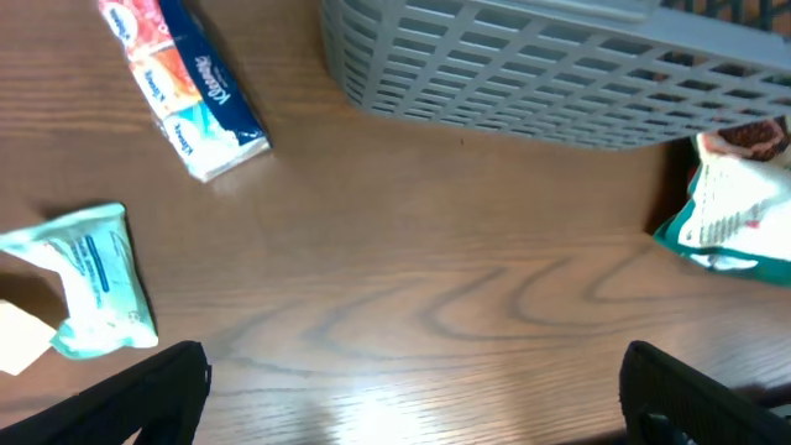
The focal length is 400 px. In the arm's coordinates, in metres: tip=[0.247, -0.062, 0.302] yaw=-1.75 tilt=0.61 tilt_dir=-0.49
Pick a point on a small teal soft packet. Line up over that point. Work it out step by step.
Small teal soft packet: at (78, 246)
Going straight down, the gripper lands at: (328, 292)
Offset right in the picture ≈ -0.203 m
Offset up in the picture ≈ 0.038 m
Picture right, in the arm's axes = (cos(yaw), sin(yaw)) = (cos(-1.75), sin(-1.75)) = (-0.178, -0.984)
Picture up, in the arm's axes = (-sin(yaw), cos(yaw)) = (0.984, -0.178)
Move = offset right * picture right + offset up * picture up = -0.203 * (-0.178, -0.984) + 0.038 * (0.984, -0.178) = (0.074, 0.193) m
Target = tip + move = (0.247, -0.062) + (0.074, 0.193) = (0.321, 0.131) m
Distance to move = sqrt(0.074^2 + 0.193^2) = 0.207 m
Already lined up (within 0.02 m)? 0.207 >= 0.02, so no
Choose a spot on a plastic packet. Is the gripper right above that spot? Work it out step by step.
Plastic packet: at (210, 125)
Going straight down, the gripper lands at: (328, 292)
Offset right in the picture ≈ -0.106 m
Offset up in the picture ≈ 0.142 m
Picture right, in the arm's axes = (cos(yaw), sin(yaw)) = (cos(-1.75), sin(-1.75)) = (-0.178, -0.984)
Picture up, in the arm's axes = (-sin(yaw), cos(yaw)) = (0.984, -0.178)
Move = offset right * picture right + offset up * picture up = -0.106 * (-0.178, -0.984) + 0.142 * (0.984, -0.178) = (0.159, 0.079) m
Target = tip + move = (0.247, -0.062) + (0.159, 0.079) = (0.406, 0.017) m
Distance to move = sqrt(0.159^2 + 0.079^2) = 0.178 m
Lined up (within 0.02 m)? 0.178 >= 0.02, so no
